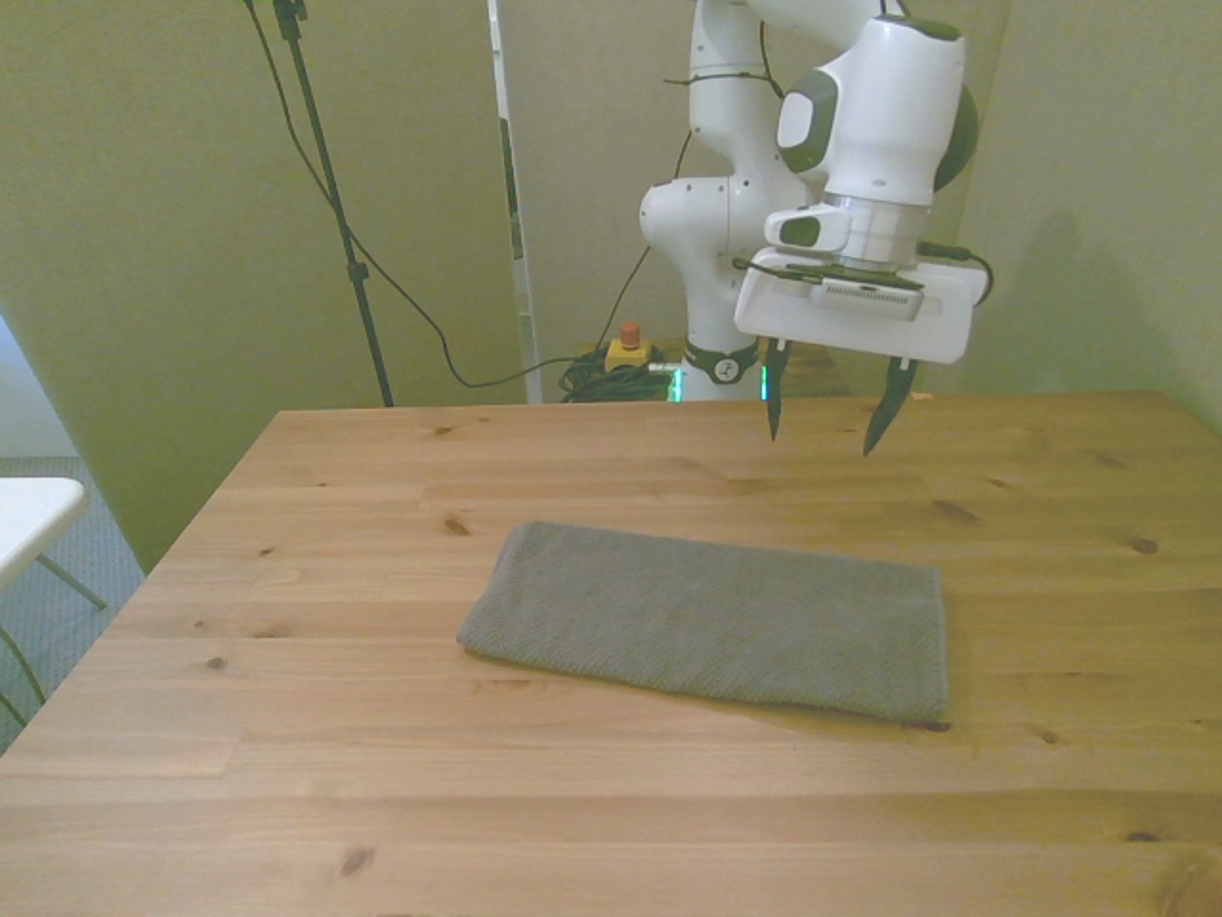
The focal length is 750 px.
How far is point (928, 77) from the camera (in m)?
0.550
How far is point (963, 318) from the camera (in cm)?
63.3
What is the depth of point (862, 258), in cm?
60.6
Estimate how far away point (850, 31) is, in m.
0.753
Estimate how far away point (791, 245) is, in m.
0.622
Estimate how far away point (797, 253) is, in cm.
62.4
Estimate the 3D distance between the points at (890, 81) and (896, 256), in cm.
12.8
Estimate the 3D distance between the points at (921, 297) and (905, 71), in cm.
17.5
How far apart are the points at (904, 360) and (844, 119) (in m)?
0.207
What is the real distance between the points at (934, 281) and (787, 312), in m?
0.120
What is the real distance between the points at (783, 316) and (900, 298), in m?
0.097
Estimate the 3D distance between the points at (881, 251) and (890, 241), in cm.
1.0
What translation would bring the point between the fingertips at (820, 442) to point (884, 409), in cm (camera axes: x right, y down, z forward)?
4.9, -2.9, -3.5
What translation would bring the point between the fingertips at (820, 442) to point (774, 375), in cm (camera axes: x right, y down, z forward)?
-5.0, -6.1, -2.8
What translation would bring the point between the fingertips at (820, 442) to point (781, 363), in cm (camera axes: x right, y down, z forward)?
-4.4, -7.0, -3.4
